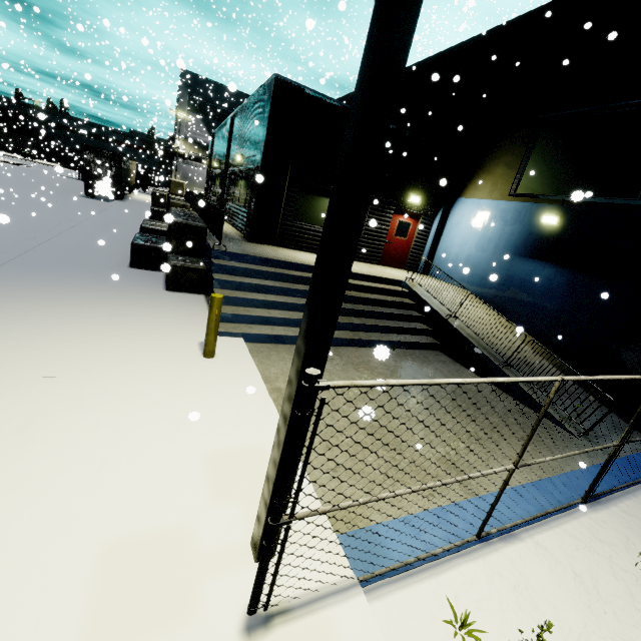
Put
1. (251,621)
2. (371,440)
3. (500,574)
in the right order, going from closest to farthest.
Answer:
(251,621)
(500,574)
(371,440)

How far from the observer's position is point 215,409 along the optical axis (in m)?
4.46

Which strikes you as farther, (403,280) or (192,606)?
(403,280)

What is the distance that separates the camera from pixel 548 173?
10734 mm

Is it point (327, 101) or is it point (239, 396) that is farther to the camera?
point (327, 101)

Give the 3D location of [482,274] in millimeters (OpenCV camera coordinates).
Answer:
(6316, -1780, 12516)

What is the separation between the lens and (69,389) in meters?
4.14

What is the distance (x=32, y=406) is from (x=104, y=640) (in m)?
2.80

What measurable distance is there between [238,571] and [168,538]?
0.66 metres

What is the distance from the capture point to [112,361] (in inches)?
196

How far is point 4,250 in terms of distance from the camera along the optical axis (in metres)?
9.20

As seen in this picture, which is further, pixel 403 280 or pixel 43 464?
pixel 403 280

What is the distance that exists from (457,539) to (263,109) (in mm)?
12192

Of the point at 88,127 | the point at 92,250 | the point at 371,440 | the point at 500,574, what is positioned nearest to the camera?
the point at 500,574

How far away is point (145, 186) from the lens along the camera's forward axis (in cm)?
4931

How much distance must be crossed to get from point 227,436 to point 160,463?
82 cm

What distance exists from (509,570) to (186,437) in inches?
150

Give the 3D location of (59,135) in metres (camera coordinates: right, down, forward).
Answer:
(-62.53, -44.29, 76.81)

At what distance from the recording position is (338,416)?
206 inches

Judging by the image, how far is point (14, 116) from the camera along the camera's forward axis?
65.1m

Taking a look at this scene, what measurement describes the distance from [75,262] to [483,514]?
1103 cm

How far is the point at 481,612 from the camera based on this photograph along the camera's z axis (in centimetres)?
290

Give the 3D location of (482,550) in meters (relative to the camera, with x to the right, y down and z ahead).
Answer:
(1.77, 2.52, 3.51)
